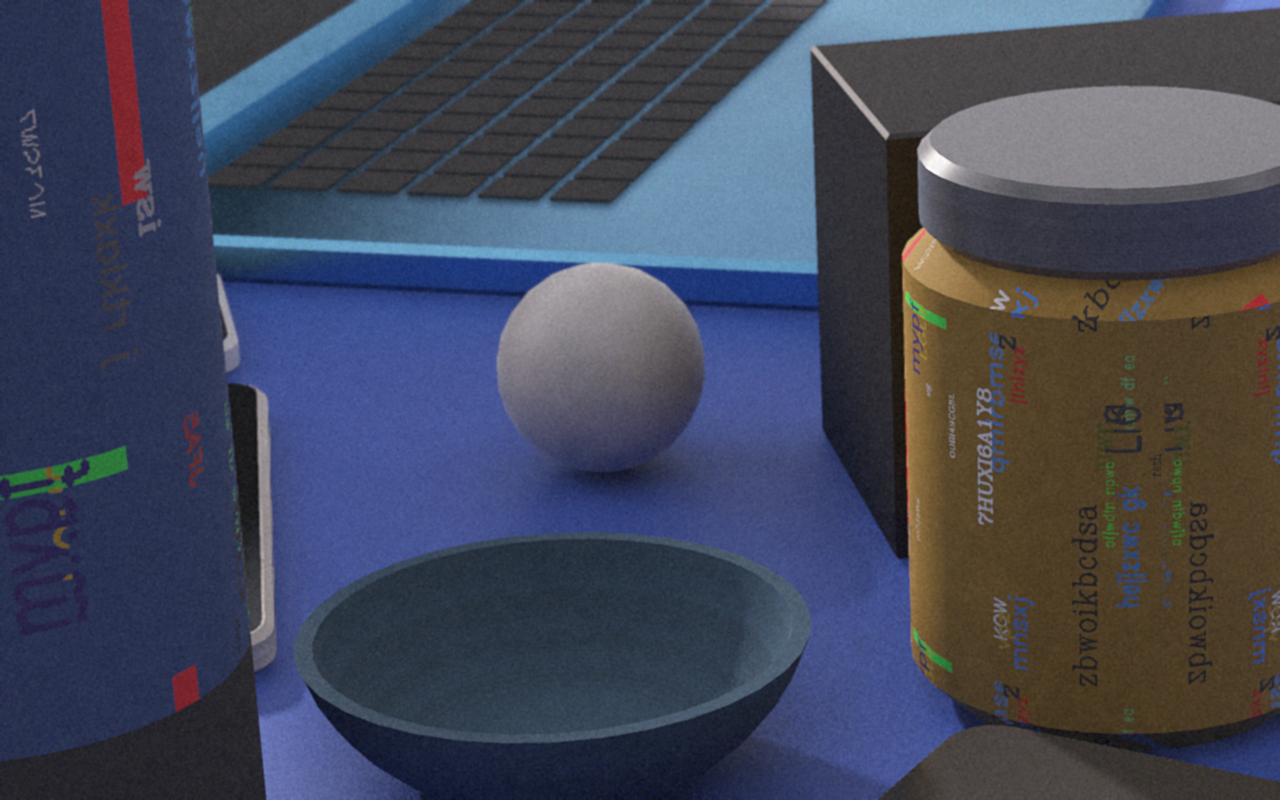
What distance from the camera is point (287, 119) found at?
91.2cm

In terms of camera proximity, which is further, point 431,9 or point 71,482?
point 431,9

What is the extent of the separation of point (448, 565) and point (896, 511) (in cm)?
9.5

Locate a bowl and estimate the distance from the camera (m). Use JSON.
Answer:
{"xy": [554, 664], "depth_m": 0.574}

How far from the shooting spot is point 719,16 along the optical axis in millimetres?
998

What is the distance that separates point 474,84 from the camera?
0.939m

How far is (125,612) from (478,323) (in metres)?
0.308

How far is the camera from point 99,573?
0.468m

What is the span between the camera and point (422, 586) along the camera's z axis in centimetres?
57.2

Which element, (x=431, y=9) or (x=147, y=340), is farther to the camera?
(x=431, y=9)

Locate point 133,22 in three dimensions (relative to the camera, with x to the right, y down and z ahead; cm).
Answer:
(-6.9, -5.2, 45.3)

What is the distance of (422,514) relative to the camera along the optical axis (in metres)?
0.661

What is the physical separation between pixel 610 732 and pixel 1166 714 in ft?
0.313

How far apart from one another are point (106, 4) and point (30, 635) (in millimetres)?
89

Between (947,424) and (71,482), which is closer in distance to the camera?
(71,482)

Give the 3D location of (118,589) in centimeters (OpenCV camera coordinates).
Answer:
(-7.4, 2.7, 47.0)

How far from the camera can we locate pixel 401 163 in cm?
86.0

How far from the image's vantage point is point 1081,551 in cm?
52.9
